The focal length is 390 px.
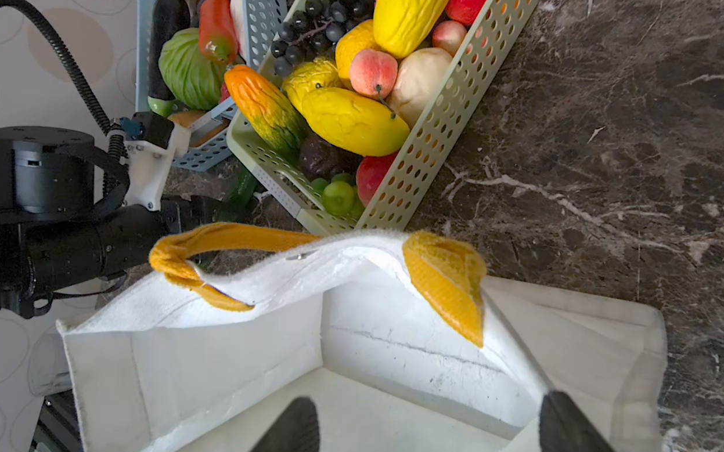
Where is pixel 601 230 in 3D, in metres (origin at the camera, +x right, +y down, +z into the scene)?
(0.190, 0.004, 0.283)

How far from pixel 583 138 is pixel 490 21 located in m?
0.119

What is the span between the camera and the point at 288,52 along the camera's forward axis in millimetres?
400

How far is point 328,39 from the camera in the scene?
39.7cm

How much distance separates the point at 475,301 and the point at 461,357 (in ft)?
0.771

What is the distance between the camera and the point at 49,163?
0.332 metres

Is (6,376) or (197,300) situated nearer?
(197,300)

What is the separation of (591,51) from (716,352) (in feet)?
0.774

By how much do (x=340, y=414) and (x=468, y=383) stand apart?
111mm

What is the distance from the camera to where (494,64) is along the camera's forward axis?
0.330 m

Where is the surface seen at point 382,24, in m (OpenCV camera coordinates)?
(0.019, -0.162, 0.324)

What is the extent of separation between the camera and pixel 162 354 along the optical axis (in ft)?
0.917

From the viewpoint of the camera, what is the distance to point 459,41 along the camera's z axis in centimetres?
33.5

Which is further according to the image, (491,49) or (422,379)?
(422,379)

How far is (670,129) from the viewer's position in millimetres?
259

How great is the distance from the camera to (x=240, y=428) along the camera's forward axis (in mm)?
323

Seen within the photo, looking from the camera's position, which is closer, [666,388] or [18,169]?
[666,388]

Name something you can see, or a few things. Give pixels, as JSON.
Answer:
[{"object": "bag", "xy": [234, 349]}]
